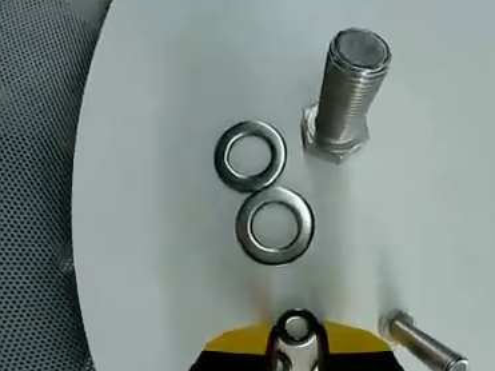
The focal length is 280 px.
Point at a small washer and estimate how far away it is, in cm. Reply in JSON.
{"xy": [240, 182], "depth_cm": 13.4}
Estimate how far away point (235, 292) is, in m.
0.127
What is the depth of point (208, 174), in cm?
13.6
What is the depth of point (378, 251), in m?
0.128
